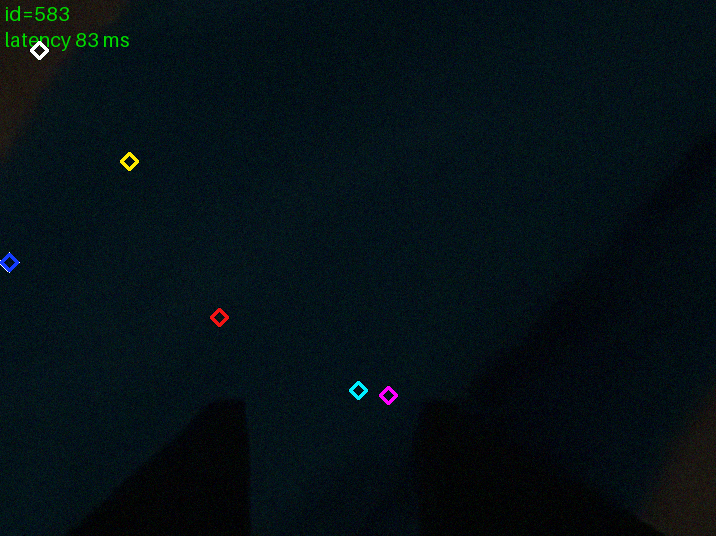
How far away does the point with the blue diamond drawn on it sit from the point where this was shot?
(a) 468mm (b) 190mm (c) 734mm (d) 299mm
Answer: b
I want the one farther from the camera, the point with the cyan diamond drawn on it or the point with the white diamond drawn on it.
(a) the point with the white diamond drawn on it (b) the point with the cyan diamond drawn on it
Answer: a
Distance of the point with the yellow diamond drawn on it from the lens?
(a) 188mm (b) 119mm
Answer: a
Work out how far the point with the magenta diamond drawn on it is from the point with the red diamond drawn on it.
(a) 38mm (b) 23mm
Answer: a
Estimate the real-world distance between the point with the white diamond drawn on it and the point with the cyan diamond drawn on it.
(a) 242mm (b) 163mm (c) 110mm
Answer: b
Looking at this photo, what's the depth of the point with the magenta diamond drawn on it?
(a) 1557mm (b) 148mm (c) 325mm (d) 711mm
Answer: b
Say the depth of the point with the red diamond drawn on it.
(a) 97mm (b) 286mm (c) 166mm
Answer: c
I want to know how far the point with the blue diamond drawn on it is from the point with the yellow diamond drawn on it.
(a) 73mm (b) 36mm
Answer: b
